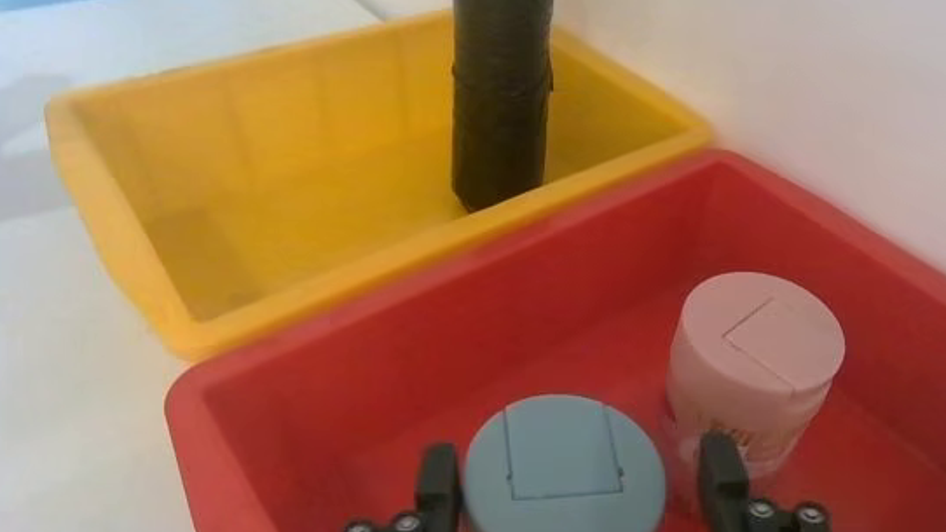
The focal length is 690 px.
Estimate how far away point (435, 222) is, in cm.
35.0
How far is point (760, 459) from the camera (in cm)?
21.2
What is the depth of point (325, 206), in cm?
35.3
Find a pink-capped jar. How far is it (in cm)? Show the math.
Pixel: (756, 353)
Edges: (669, 374), (813, 416)
Span in the image = √((813 - 669)² + (416 - 374)²) = 150 px
Real span ≈ 4.3 cm
Depth = focal length × real span / span in the image = 690 × 4.3 / 150 = 19.8 cm
